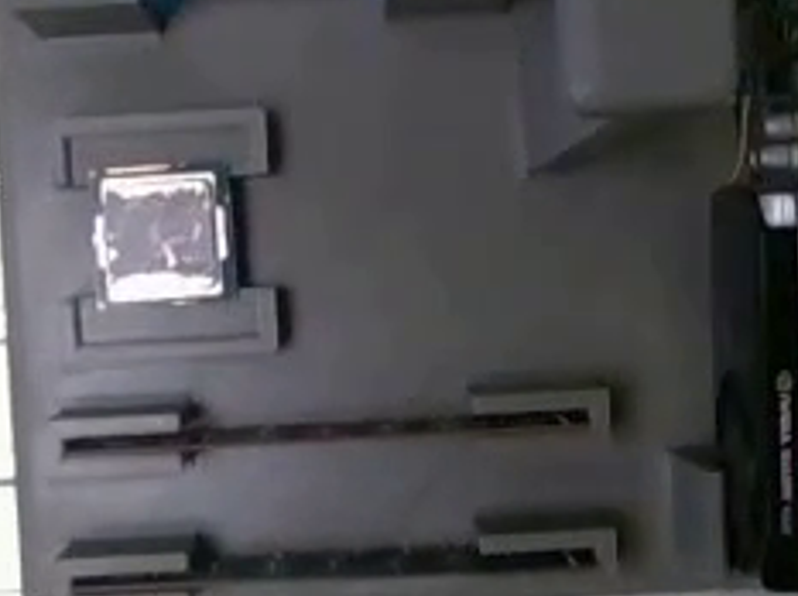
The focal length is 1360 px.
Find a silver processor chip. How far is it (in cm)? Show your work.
Position in the image: (162, 217)
Edge pixels: (162, 169), (162, 303)
Size in pixels = 303 - 169 = 134 px
Physical size ≈ 3.5 cm
Distance = focal length × physical size / size in pixels = 1360 × 3.5 / 134 = 35.5 cm
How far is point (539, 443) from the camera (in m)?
0.364
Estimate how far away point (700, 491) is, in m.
0.340
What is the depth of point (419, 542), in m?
0.365
